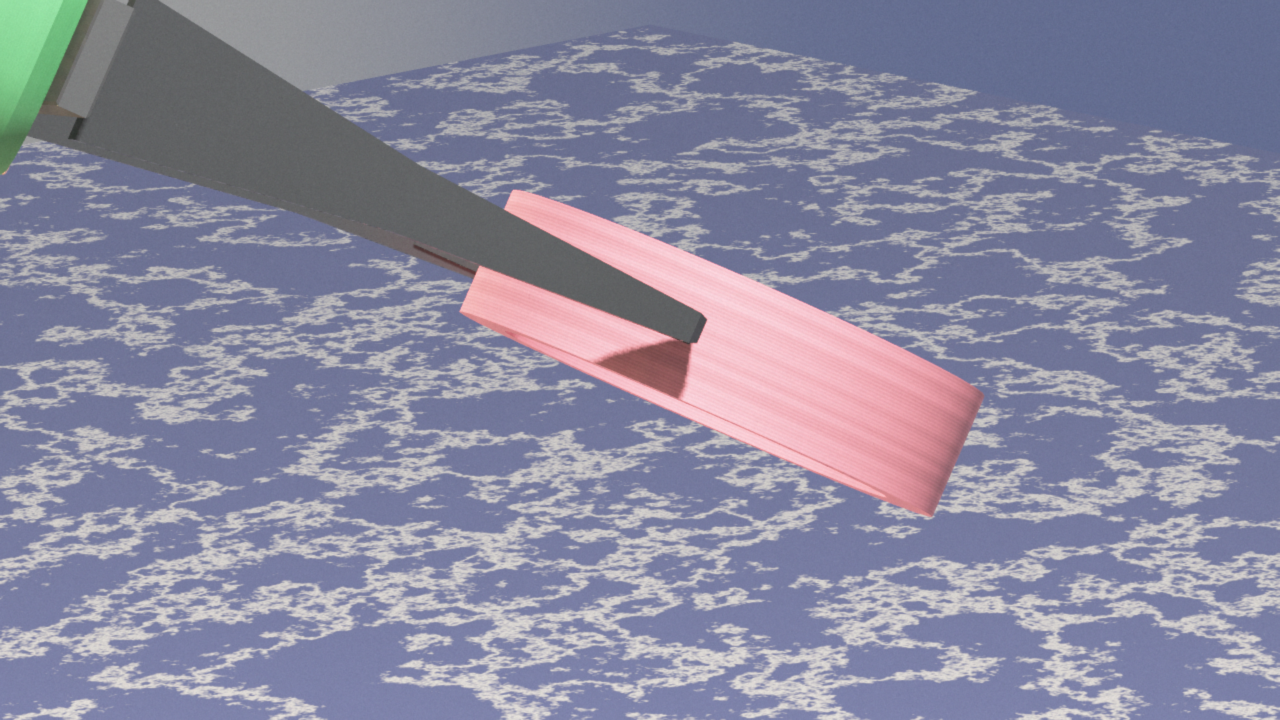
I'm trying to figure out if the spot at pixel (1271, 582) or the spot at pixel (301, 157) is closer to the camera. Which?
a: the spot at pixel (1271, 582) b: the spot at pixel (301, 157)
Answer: b
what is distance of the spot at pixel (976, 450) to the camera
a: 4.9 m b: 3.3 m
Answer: a
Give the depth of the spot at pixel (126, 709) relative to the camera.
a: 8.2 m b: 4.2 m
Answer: b
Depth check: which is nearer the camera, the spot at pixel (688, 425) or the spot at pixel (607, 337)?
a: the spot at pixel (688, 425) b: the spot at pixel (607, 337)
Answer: b
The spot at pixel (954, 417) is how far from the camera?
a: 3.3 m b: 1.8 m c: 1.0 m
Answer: c
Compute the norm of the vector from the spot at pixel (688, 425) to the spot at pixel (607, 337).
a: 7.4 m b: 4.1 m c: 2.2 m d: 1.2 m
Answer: b
